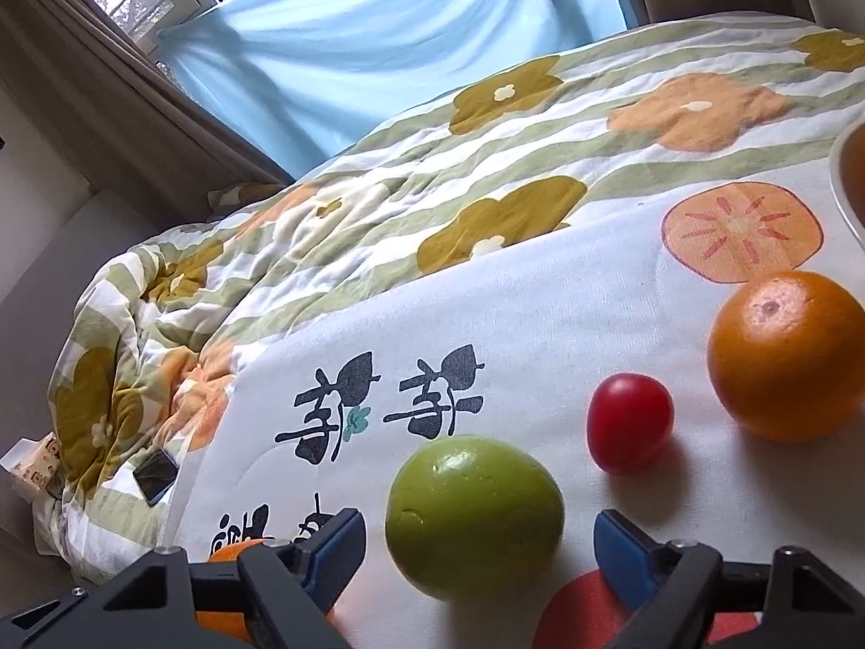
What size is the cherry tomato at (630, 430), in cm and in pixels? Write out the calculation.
True size: about 3.4 cm
Edges: (630, 373), (630, 473)
Size in pixels = 473 - 373 = 100 px
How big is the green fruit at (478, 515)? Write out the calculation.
True size: about 4.8 cm
Edges: (386, 525), (563, 506)
Size in pixels = sqrt((563 - 386)^2 + (525 - 506)^2) = 178 px
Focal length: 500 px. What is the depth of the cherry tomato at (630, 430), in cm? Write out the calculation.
Distance = focal length * true size / size in pixels = 500 * 3.4 / 100 = 17.0 cm
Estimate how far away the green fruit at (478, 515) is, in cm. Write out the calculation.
Distance = focal length * true size / size in pixels = 500 * 4.8 / 178 = 13.5 cm
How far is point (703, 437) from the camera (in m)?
0.164
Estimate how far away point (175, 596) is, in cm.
6.7
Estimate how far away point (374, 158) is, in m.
1.022
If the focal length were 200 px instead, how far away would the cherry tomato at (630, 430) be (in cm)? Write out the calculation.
Distance = focal length * true size / size in pixels = 200 * 3.4 / 100 = 6.8 cm
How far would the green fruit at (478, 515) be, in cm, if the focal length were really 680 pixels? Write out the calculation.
Distance = focal length * true size / size in pixels = 680 * 4.8 / 178 = 18.3 cm
